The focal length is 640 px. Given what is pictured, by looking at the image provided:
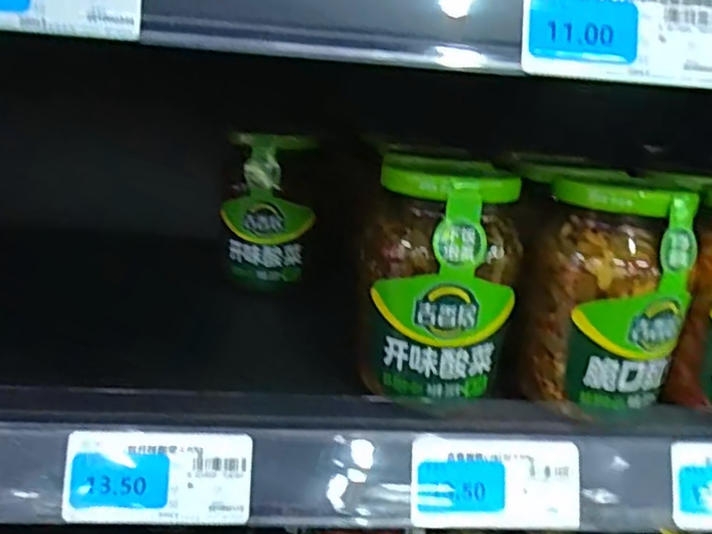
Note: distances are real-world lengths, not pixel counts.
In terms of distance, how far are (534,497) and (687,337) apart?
11.7cm

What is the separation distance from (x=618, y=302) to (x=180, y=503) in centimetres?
21.5

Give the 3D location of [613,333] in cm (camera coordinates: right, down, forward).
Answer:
(11.8, 3.1, 28.7)

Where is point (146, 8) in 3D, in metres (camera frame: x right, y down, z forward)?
(-0.072, -0.088, 0.227)

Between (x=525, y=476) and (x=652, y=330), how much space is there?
0.089 meters

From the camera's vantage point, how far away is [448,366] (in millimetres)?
292

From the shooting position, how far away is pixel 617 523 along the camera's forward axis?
0.960 ft

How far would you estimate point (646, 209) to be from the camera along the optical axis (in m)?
0.275

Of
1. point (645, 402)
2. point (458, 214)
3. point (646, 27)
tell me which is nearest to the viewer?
point (646, 27)

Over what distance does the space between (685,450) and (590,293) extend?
95 mm

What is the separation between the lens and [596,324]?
0.948ft

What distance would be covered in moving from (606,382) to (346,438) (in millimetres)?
124

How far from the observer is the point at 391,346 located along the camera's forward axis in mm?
297

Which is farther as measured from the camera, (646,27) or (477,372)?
(477,372)

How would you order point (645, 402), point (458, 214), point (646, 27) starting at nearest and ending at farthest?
point (646, 27) → point (458, 214) → point (645, 402)

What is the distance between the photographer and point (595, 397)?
299 mm

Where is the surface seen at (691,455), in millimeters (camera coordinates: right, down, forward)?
(164, 93, 302)

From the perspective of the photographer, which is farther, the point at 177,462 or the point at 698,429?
the point at 698,429

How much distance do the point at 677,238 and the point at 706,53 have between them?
0.250 feet

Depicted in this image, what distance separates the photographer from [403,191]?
0.290 m

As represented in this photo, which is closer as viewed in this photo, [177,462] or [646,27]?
[646,27]

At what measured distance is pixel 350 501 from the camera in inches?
11.06

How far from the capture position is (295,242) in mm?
456
